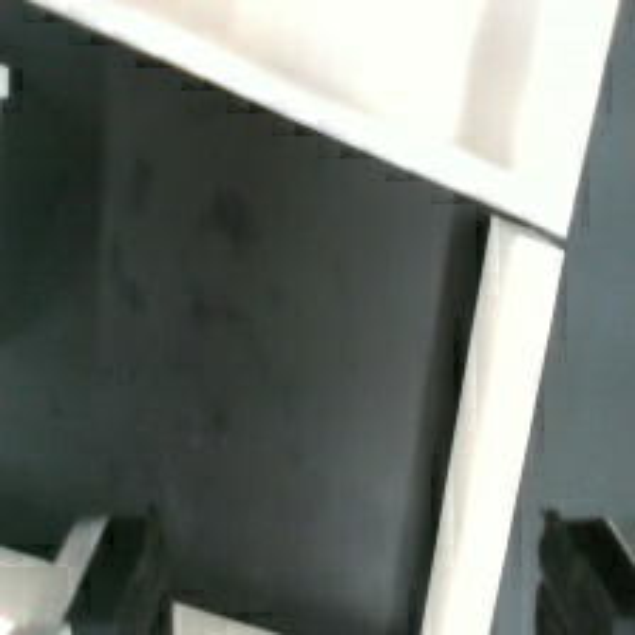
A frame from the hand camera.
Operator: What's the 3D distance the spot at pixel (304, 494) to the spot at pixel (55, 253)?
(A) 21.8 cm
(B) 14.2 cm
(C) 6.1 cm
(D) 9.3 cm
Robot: B
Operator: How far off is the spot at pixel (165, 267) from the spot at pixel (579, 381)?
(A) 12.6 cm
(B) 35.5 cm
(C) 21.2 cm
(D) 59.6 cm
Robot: C
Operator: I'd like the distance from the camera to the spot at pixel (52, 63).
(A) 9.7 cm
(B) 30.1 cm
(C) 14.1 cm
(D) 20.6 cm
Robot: D
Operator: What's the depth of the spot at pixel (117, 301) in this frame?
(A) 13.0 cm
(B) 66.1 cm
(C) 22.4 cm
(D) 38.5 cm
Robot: C
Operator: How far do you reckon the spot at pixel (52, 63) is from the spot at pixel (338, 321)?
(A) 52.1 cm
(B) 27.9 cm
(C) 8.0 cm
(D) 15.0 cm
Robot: D
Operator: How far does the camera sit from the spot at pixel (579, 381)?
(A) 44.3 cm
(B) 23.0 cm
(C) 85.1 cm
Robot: B
